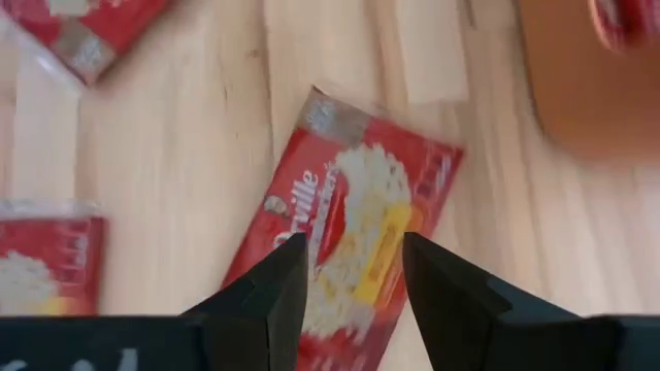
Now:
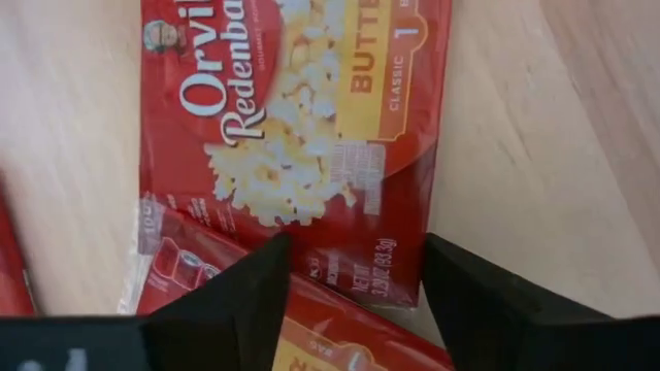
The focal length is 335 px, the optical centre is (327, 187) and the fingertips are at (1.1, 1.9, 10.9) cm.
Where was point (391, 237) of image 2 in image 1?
[364, 356]
